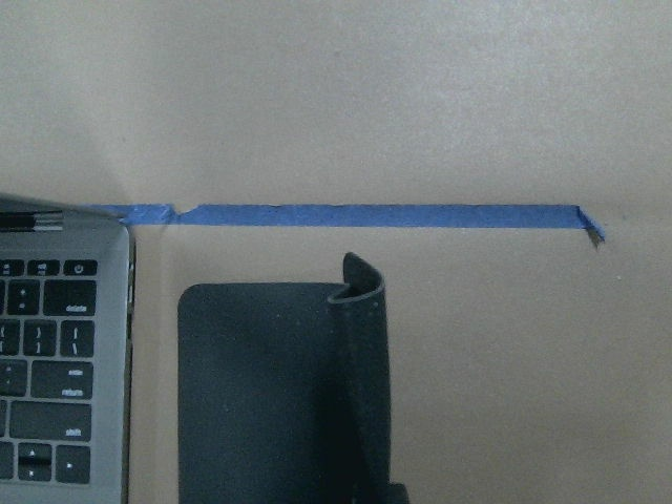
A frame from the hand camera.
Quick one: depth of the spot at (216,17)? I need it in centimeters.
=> About 23.0 centimeters.
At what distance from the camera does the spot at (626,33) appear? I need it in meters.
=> About 0.204 meters.
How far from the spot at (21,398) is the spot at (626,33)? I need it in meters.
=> About 0.314 meters.
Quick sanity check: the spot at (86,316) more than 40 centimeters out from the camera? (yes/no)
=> No.
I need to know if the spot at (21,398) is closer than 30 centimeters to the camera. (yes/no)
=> Yes.
